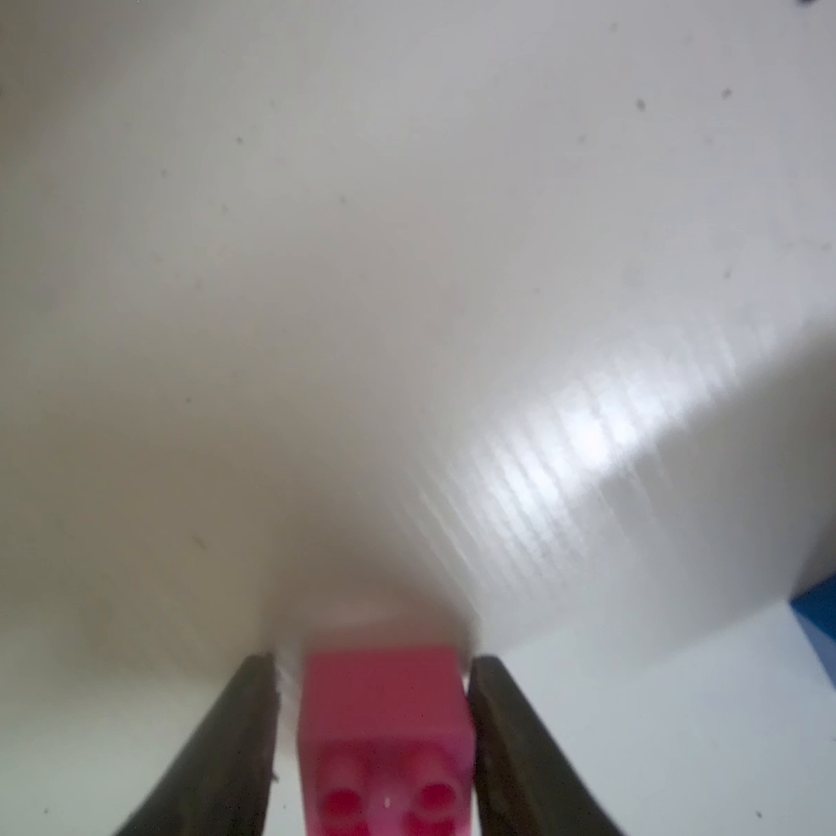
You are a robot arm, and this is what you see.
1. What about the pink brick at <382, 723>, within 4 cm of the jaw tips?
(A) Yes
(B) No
A
